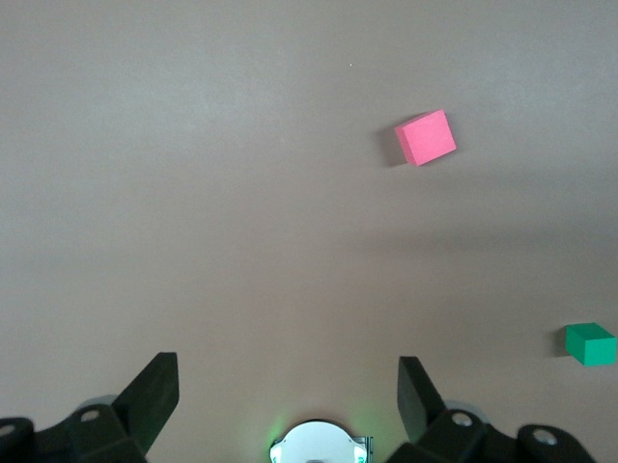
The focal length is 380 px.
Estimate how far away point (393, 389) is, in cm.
69.7
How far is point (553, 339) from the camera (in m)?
0.660
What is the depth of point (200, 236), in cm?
63.0
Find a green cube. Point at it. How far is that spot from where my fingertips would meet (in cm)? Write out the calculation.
Where the fingertips would meet: pixel (288, 377), depth ≈ 16.4 cm
Green cube: pixel (591, 344), depth ≈ 60.7 cm
Ahead = object depth - fingertip depth = 60.7 - 16.4 = 44.3 cm
Right of the fingertips ≈ 46.8 cm
Down from the fingertips ≈ 11.7 cm
Straight-line distance = √(ahead² + right² + down²) = √(44.3² + 46.8² + 11.7²) = 65.5 cm
